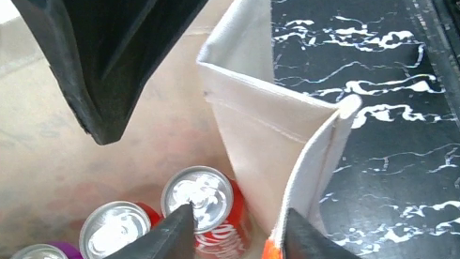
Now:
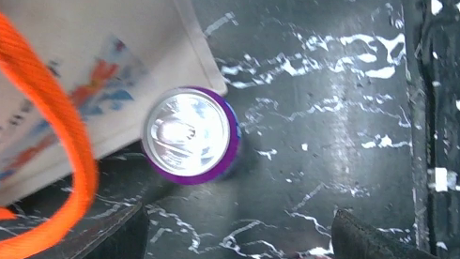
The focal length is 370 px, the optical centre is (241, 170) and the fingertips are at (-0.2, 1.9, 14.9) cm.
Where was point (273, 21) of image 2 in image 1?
[369, 196]
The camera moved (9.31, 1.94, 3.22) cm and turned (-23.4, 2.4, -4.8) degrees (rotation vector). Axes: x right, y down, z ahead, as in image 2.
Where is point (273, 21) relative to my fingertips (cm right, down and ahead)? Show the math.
In image 1: (369, 196)
Lens distortion: small
Without the rotation = (369, 196) rotated by (23.4, -2.4, 4.8) degrees = (362, 52)
Disparity in x = 362 - 273 = 89 px
Pixels from centre = 362 - 241 = 121 px
Depth = (focal length × move right - pixels from centre × move ahead) / disparity = (370 × 9.31 - 121 × 3.22) / 89 = (3444.7 - 389.62) / 89 = 3055.08 / 89 = 34.3 cm
Right of the camera = (x - centre x) × depth / focal length = (273 - 241) × 34.3 / 370 = 3.0 cm
Down from the camera = (y - centre y) × depth / focal length = (21 - 170) × 34.3 / 370 = -13.8 cm
Offset = (right, down, depth) - fingertips = (3.0, -13.8, 34.3) - (-0.2, 1.9, 14.9) = (3.2, -15.7, 19.4) cm
Between the fingers? no
